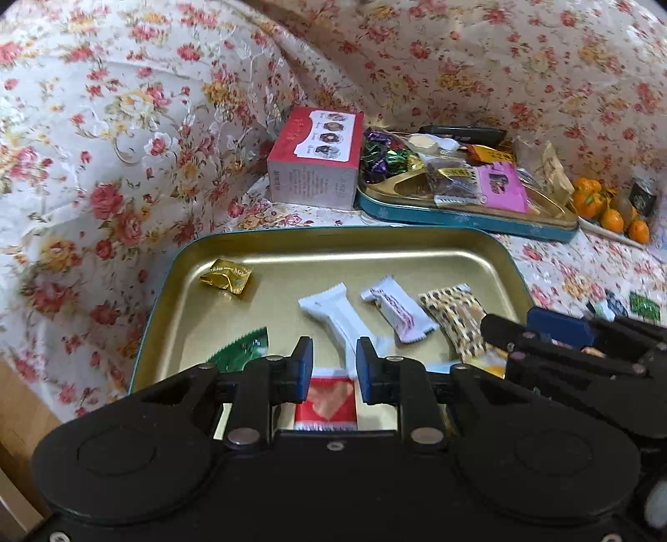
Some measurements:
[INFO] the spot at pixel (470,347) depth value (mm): 223
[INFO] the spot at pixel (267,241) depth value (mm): 289
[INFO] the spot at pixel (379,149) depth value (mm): 355
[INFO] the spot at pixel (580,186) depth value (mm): 387
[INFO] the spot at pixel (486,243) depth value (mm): 285
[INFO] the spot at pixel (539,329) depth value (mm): 178
